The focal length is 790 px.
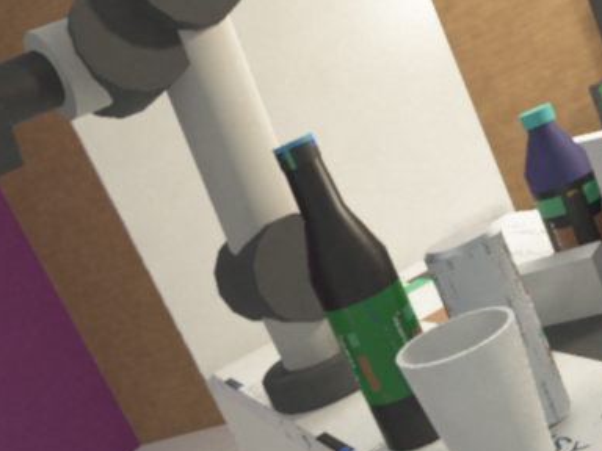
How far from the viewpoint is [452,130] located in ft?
3.89

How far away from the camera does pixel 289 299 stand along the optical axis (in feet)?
2.33

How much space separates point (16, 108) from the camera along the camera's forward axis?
2.242 ft

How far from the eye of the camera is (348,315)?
533 mm

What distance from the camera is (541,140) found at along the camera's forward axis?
69.0 cm

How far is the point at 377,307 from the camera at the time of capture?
529 mm

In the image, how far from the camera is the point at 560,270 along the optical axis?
0.64 metres
